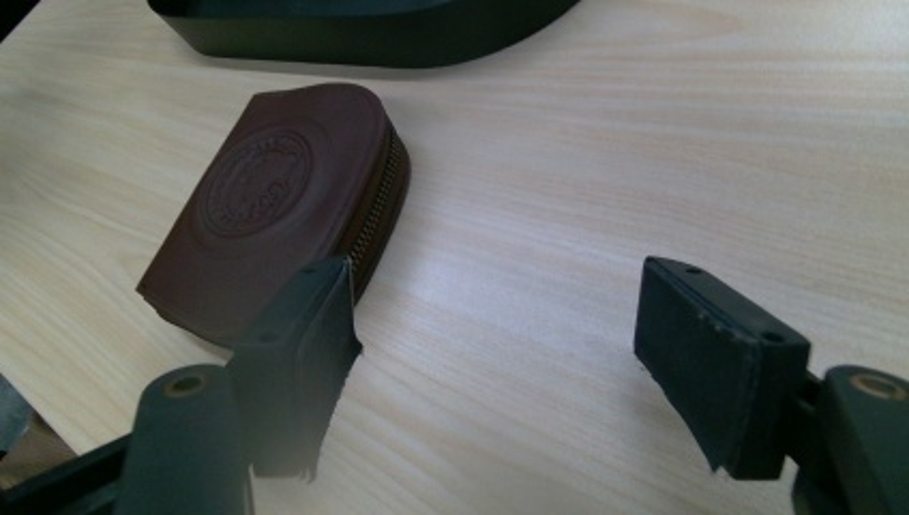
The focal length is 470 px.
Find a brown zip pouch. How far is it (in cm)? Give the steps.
Pixel: (294, 202)
Edge pixels: (218, 342), (366, 91)
Span in the image = sqrt((366 - 218)^2 + (342 - 91)^2) = 291 px
Actual span: about 10.4 cm
Distance = focal length * actual span / span in the image = 470 * 10.4 / 291 = 16.8 cm
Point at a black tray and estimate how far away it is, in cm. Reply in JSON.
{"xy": [369, 33], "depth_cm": 20.2}
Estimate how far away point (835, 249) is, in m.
0.124
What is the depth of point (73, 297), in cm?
22.6
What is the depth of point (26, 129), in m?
0.327
